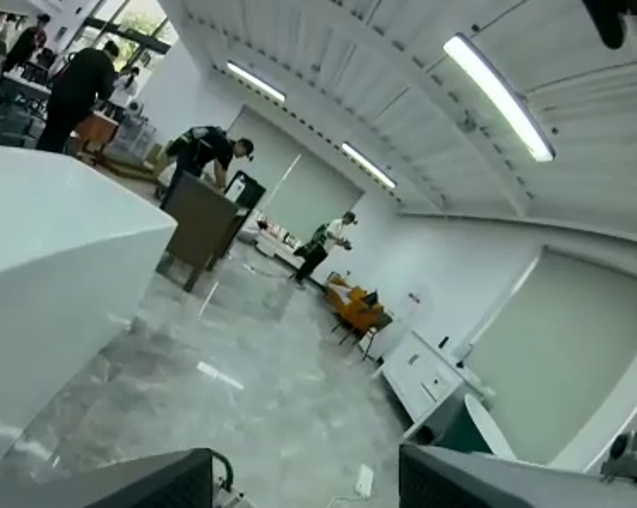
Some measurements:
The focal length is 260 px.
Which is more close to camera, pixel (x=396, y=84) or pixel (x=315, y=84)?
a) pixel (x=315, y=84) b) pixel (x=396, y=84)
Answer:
b)
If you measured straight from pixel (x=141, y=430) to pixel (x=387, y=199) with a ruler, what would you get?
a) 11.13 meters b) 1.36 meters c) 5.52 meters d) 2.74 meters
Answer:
c)
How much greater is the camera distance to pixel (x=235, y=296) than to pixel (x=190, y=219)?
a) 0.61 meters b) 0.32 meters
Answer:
a)
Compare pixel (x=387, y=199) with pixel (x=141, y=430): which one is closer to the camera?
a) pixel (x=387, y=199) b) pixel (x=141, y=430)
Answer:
b)
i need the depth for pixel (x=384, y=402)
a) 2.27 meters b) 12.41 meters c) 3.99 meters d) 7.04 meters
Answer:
a)
